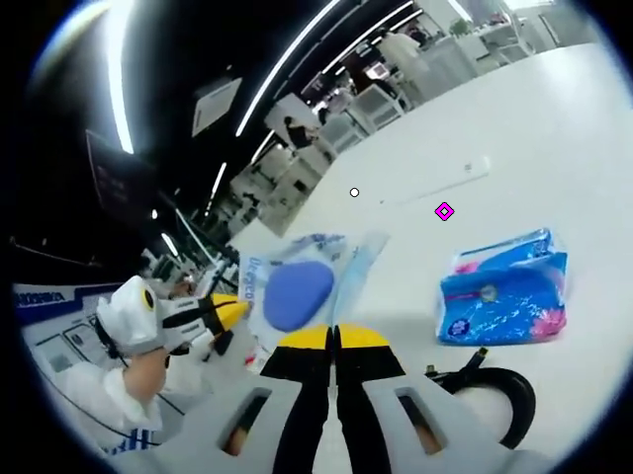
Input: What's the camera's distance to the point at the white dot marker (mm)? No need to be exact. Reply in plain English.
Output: The z-distance from the camera to the point at the white dot marker is 597 millimetres.
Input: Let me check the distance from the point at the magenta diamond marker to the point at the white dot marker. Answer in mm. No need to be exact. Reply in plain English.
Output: The Euclidean distance from the point at the magenta diamond marker to the point at the white dot marker measures 344 millimetres.
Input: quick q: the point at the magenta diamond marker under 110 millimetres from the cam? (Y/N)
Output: N.
